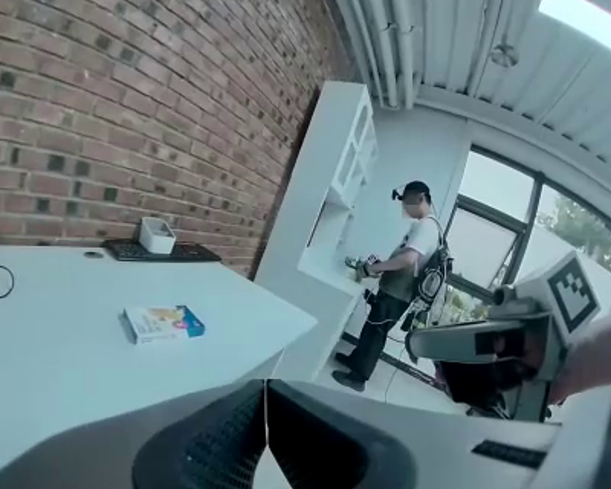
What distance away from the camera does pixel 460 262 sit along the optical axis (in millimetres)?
2438

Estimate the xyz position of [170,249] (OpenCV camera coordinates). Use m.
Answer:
(-0.458, 0.011, 0.699)

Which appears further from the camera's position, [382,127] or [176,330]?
[382,127]

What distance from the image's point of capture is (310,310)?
1.315 m

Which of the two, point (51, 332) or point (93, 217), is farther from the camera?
point (93, 217)

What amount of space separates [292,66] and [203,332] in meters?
1.361

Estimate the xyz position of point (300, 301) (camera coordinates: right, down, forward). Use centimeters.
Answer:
(-2.6, 33.8, 133.5)

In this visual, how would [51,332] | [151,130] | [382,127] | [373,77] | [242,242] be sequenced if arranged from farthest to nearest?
[382,127] > [373,77] > [242,242] > [151,130] > [51,332]

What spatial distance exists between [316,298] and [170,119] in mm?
1117

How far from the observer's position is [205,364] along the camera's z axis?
321 millimetres

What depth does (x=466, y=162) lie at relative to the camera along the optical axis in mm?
2225

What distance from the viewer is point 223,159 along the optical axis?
0.951 m

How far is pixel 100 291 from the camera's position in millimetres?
357

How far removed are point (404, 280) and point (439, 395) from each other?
4.878 feet

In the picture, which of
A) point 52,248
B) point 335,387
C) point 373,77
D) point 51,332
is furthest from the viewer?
point 373,77

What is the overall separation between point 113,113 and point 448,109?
2826 mm

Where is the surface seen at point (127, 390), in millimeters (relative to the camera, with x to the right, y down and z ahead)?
(-219, 184, 201)

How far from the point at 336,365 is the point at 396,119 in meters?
2.554

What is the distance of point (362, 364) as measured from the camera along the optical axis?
5.325 ft

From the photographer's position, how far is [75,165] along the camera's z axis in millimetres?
429

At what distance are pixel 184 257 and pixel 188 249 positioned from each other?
0.321 ft

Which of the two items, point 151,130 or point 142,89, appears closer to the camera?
point 142,89

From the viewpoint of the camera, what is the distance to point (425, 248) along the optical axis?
1.475 meters
